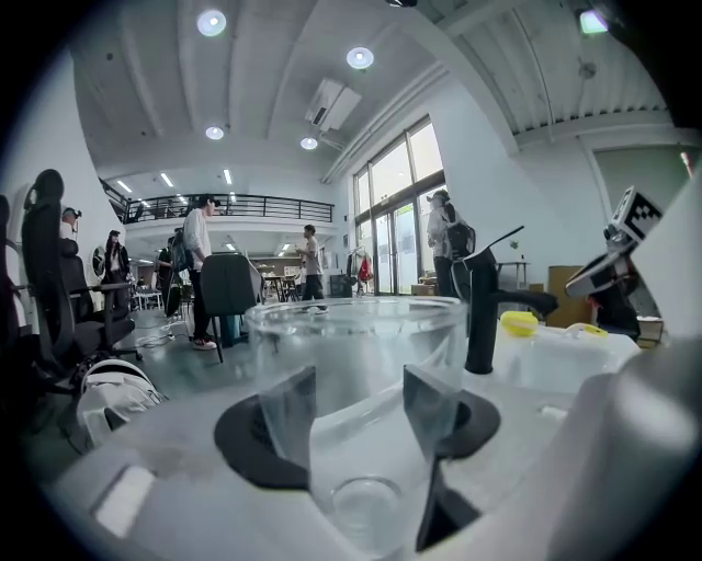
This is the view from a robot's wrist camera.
Estimate how far from the lens point (439, 255) is.
5.3ft
How much distance separates the camera from point (449, 254)?
5.0ft
Can you estimate how far point (420, 214) is from point (274, 171)?
16.8ft
What's the depth of point (420, 214) in this frame?
10.8ft
